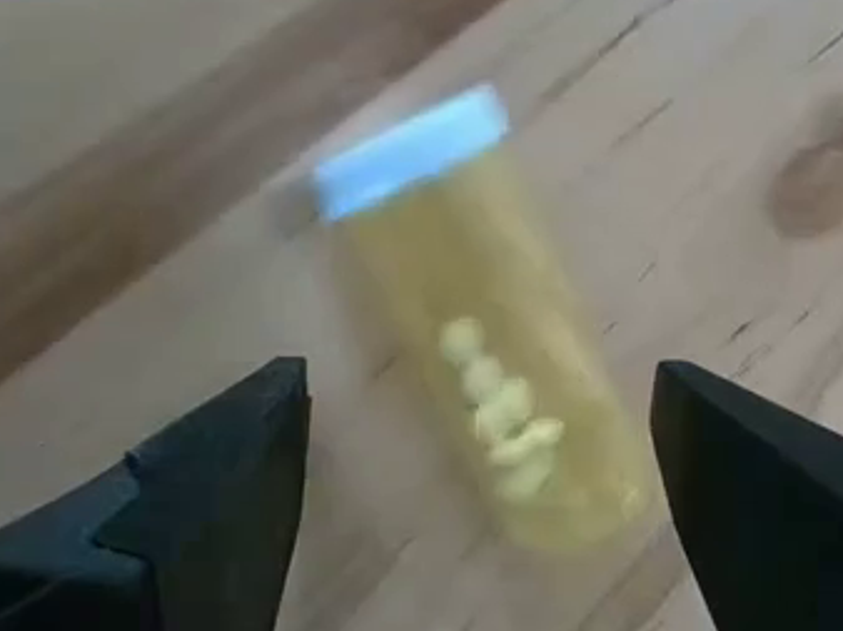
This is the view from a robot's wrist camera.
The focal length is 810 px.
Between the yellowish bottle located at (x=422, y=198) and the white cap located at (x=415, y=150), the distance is 0.3 inches.
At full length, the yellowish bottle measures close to 2.9 inches.
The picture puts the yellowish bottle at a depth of 4.9 inches.
